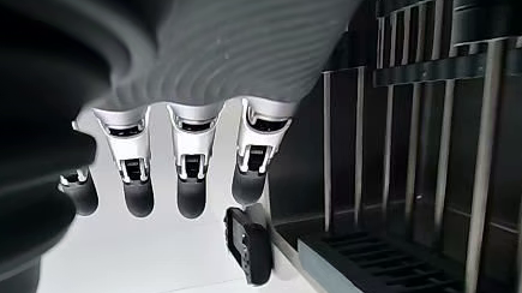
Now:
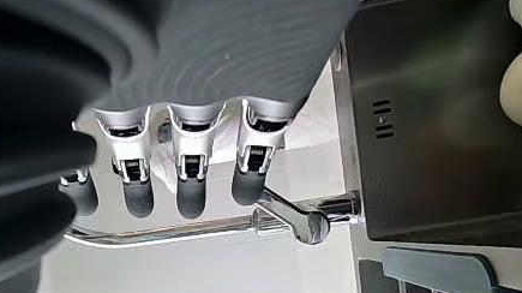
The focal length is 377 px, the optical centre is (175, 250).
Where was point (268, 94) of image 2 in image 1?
on the gripper
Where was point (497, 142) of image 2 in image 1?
out of view
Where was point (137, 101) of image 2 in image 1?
on the gripper
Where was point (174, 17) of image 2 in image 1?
on the gripper
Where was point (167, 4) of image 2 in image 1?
on the gripper
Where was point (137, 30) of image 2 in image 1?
on the gripper
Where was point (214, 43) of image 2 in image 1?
on the gripper
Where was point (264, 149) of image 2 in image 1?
on the gripper
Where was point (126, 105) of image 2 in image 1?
on the gripper
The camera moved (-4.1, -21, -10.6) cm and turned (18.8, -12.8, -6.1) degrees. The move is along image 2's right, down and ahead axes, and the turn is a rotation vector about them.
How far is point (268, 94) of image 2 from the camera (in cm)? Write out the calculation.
In image 1: it moves with the camera, so can't triangulate
Estimated depth ≈ 9.6 cm
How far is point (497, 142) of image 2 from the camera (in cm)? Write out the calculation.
In image 1: out of view, so can't triangulate
Estimated depth ≈ 41.9 cm
